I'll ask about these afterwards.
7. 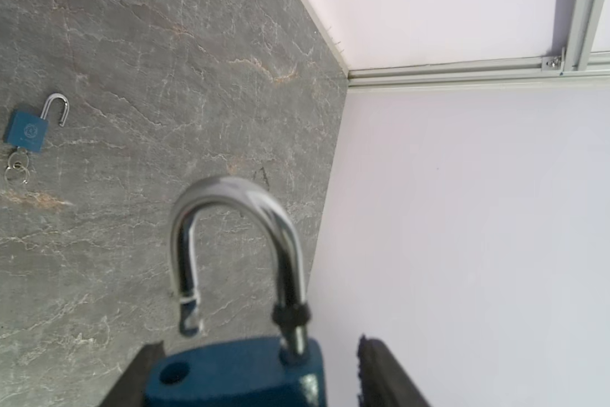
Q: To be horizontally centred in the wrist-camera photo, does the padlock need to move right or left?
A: right
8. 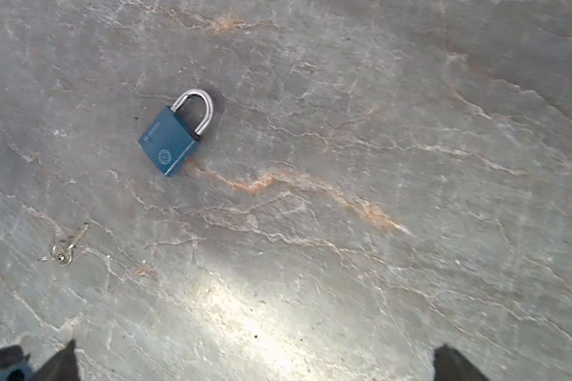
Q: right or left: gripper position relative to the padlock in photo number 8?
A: right
